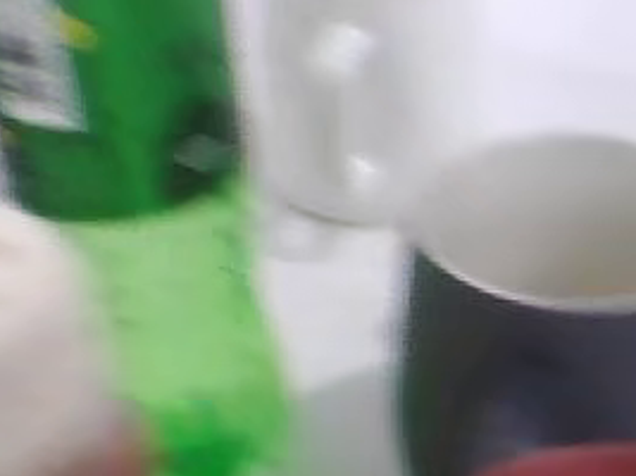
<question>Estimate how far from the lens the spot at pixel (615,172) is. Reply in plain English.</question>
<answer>The camera is separated from the spot at pixel (615,172) by 0.265 m.</answer>
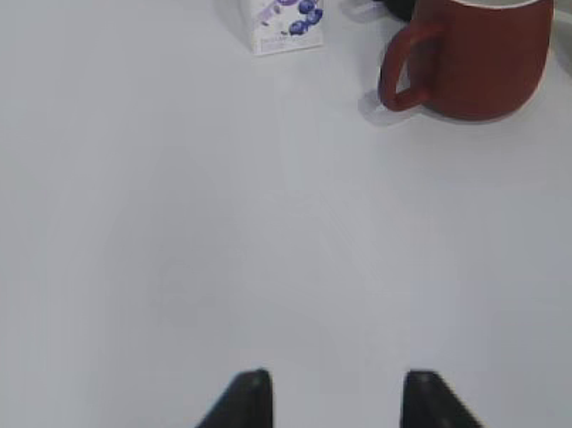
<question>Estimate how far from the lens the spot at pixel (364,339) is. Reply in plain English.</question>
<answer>The camera is separated from the spot at pixel (364,339) by 0.341 m.</answer>
